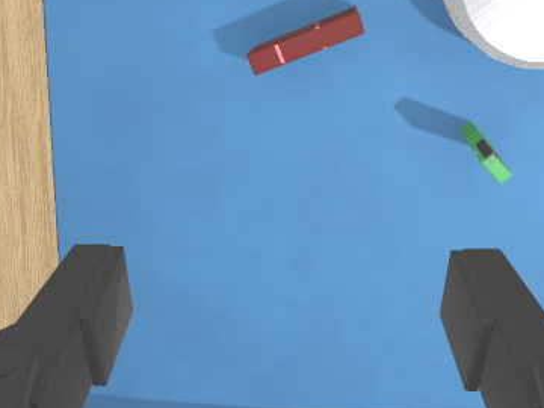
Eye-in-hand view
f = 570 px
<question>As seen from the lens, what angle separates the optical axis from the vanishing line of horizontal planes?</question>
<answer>Approx. 64°</answer>
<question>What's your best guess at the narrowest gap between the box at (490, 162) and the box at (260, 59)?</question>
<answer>Approx. 7cm</answer>
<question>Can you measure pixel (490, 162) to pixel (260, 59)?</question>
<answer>Approx. 11cm</answer>
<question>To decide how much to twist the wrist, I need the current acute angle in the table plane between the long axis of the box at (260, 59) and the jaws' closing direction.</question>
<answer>Approx. 22°</answer>
